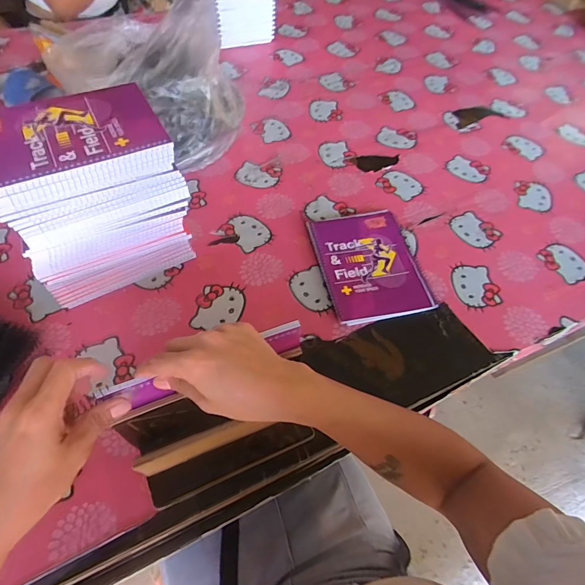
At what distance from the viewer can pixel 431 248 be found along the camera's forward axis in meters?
0.648

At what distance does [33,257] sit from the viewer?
456 mm

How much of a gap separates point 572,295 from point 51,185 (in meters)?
0.785

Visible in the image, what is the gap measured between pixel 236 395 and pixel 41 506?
0.508ft

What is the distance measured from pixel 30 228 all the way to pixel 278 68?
0.774 m

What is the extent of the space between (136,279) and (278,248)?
22.7 cm

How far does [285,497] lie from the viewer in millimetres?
596

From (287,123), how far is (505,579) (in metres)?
0.818

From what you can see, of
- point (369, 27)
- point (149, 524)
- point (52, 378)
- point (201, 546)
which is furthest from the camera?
point (369, 27)

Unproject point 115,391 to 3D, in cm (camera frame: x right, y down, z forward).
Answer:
(-15.7, 8.8, 33.6)

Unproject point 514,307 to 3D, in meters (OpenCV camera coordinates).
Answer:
(0.353, 0.024, 0.617)

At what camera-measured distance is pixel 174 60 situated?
2.012 feet

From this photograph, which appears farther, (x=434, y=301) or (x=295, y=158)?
(x=295, y=158)

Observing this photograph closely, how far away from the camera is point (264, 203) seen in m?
0.689

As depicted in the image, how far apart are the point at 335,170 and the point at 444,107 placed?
34.8 centimetres

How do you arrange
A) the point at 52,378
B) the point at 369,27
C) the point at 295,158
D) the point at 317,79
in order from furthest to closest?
the point at 369,27 > the point at 317,79 > the point at 295,158 > the point at 52,378

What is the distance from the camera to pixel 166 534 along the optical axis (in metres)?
0.415

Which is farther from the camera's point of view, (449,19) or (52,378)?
(449,19)

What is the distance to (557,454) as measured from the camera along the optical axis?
149.6cm

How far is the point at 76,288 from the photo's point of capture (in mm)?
526

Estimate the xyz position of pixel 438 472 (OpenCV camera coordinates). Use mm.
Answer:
(137, 169, 363)

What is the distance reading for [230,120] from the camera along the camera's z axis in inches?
27.26

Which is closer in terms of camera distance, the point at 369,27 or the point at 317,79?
the point at 317,79
